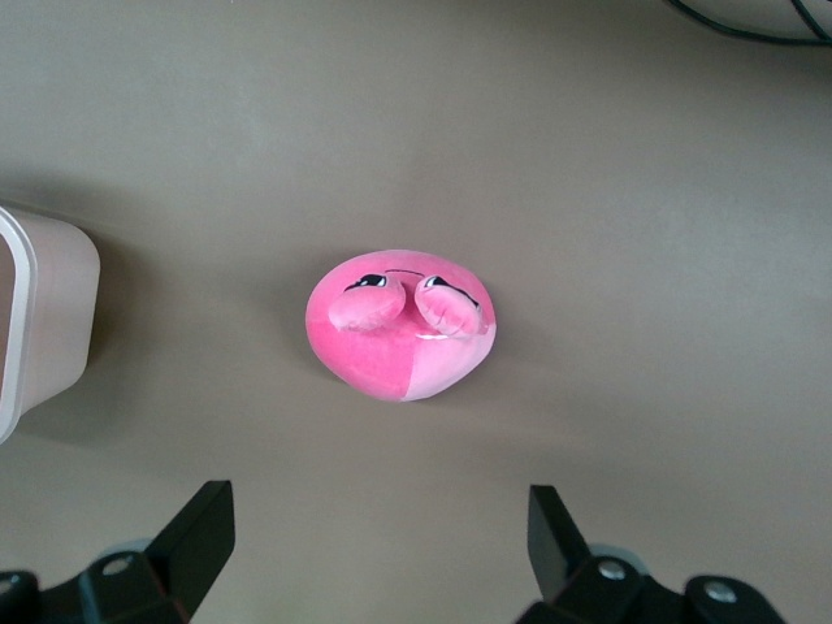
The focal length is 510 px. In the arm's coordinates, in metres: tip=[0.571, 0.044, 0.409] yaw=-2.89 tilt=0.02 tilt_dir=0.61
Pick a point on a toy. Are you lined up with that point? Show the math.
Toy: at (404, 326)
Where the gripper would land: (410, 347)
Gap right in the picture ≈ -0.004 m
Gap up in the picture ≈ 0.019 m
Picture right, in the arm's axes = (cos(yaw), sin(yaw)) = (cos(-2.89), sin(-2.89)) = (-0.969, -0.249)
Picture up, in the arm's axes = (-sin(yaw), cos(yaw)) = (0.249, -0.969)
Move = gap right * picture right + gap up * picture up = -0.004 * (-0.969, -0.249) + 0.019 * (0.249, -0.969) = (0.009, -0.017) m
Target = tip + move = (0.571, 0.044) + (0.009, -0.017) = (0.580, 0.027) m
Distance to move = sqrt(0.009^2 + (-0.017)^2) = 0.019 m
Lined up (within 0.02 m)? 0.019 < 0.02, so yes
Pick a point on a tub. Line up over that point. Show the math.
Tub: at (46, 313)
Where the gripper would land: (410, 347)
Gap right in the picture ≈ -0.336 m
Gap up in the picture ≈ 0.027 m
Picture right, in the arm's axes = (cos(yaw), sin(yaw)) = (cos(-2.89), sin(-2.89)) = (-0.969, -0.249)
Picture up, in the arm's axes = (-sin(yaw), cos(yaw)) = (0.249, -0.969)
Move = gap right * picture right + gap up * picture up = -0.336 * (-0.969, -0.249) + 0.027 * (0.249, -0.969) = (0.332, 0.058) m
Target = tip + move = (0.571, 0.044) + (0.332, 0.058) = (0.903, 0.102) m
Distance to move = sqrt(0.332^2 + 0.058^2) = 0.337 m
Lined up to begin with (within 0.02 m)? 0.337 >= 0.02, so no
